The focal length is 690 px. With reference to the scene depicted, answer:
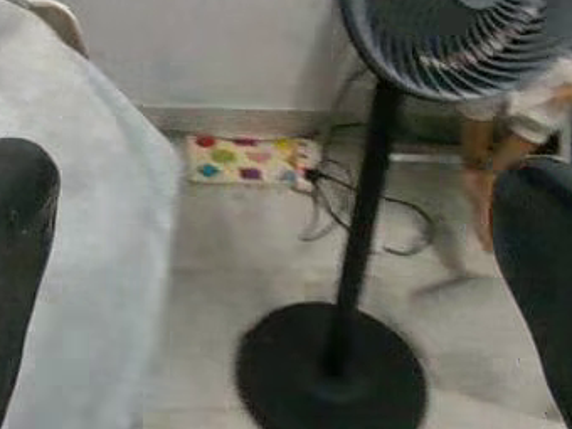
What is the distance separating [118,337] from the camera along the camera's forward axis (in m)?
0.238

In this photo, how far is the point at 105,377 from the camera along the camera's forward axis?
0.229m

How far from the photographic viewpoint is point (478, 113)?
1.172m

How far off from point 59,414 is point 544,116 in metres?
1.107

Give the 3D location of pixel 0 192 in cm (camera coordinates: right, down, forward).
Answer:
(-3.4, -0.3, 7.9)

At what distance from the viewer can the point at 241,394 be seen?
104.7cm

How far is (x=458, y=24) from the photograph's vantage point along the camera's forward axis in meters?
0.647

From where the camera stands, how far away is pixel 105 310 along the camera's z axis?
0.749 ft

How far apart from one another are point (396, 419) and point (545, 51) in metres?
0.593

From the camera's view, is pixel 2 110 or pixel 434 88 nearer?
pixel 2 110

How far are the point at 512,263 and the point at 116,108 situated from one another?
0.772 ft

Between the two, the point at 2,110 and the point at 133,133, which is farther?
the point at 133,133

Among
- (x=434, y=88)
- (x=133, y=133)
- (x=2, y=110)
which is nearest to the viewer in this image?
(x=2, y=110)

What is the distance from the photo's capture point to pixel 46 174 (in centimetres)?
9.4

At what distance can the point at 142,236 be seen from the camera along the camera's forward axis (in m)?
0.266

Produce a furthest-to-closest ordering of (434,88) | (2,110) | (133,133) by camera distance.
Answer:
(434,88) → (133,133) → (2,110)

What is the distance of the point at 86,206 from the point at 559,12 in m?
0.577

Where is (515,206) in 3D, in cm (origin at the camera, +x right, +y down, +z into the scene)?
(3.3, -0.1, 10.2)

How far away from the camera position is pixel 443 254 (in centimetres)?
139.0

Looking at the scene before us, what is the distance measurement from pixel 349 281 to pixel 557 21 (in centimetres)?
44.9

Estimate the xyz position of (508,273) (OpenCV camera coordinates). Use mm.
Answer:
(32, 8, 104)

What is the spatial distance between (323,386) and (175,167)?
31.07 inches
